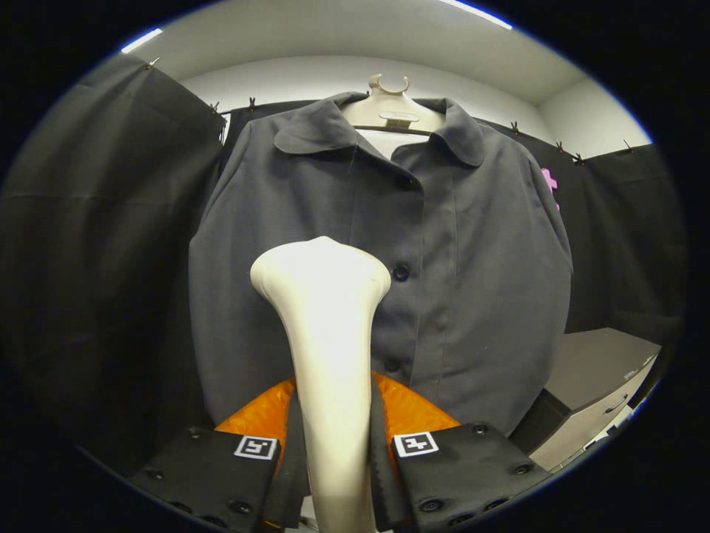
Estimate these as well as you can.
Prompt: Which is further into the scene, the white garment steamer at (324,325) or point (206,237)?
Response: Point (206,237).

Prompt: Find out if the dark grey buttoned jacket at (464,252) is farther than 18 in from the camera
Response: Nope.

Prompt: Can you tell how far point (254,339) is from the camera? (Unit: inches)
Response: 8.5 in.

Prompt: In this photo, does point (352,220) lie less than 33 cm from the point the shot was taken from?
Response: Yep.

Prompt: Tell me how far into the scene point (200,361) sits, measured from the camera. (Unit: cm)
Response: 19.6 cm.

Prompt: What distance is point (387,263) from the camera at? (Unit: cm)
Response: 22.7 cm.

